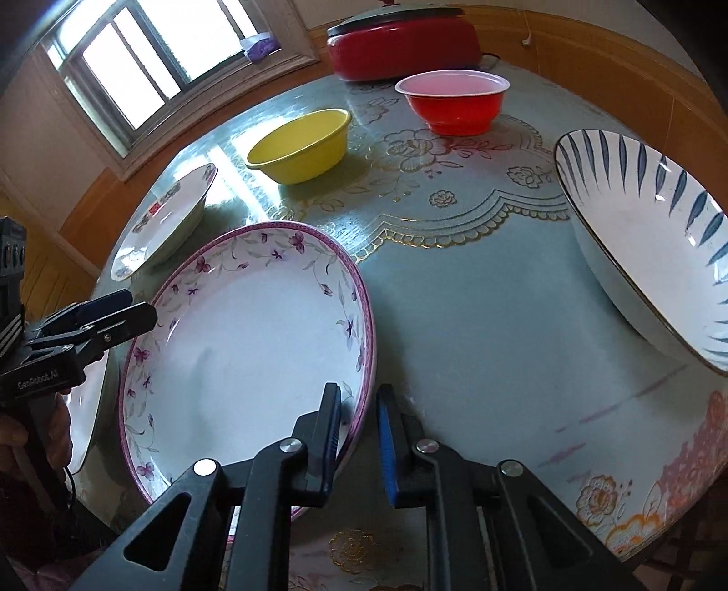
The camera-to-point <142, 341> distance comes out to 186 mm.
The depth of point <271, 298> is 183 mm.
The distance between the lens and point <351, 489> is 119 mm.
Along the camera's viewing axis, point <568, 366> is 112 mm out.
